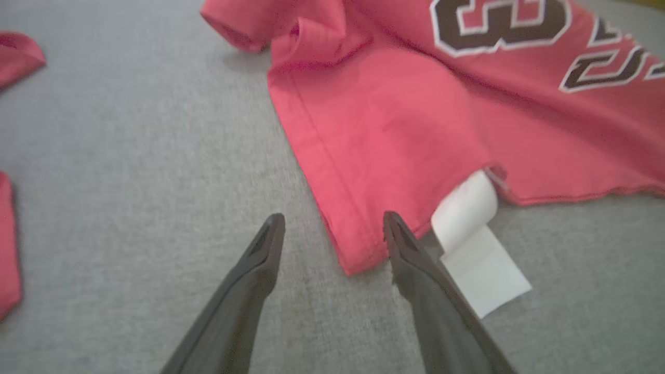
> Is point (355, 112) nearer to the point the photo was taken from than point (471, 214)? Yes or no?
no
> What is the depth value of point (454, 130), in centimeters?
11.9cm
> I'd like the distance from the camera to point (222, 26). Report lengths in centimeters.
16.0cm
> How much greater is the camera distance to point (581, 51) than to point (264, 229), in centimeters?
5.4cm
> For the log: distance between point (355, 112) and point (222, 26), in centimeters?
10.5cm
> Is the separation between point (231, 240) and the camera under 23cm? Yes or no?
yes
